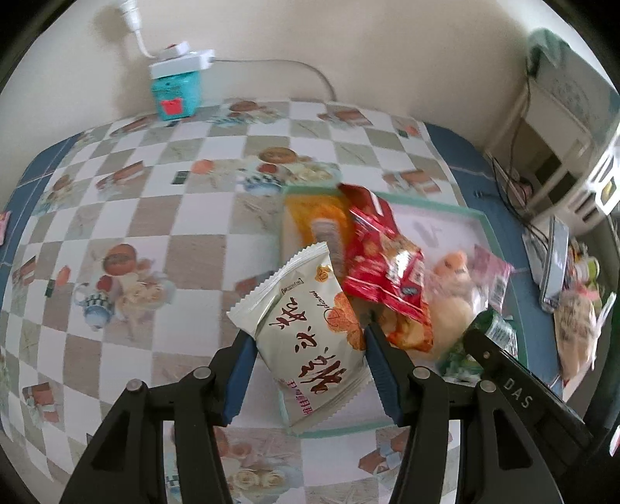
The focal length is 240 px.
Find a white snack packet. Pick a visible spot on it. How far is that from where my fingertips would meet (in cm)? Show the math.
Where the fingertips would meet: at (308, 328), depth: about 13.1 cm
White snack packet: at (300, 317), depth: about 10.7 cm
Forward = object depth - fingertip depth = 10.7 - 13.1 = -2.4 cm
Right of the fingertips: about -0.4 cm
Down from the fingertips: about -1.1 cm
Straight-line distance = sqrt(forward^2 + right^2 + down^2) = sqrt((-2.4)^2 + (-0.4)^2 + (-1.1)^2) = 2.7 cm
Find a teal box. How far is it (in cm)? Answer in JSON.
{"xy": [177, 93], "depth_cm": 28.1}
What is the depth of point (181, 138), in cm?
30.3
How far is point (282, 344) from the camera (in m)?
0.10
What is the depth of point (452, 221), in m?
0.29
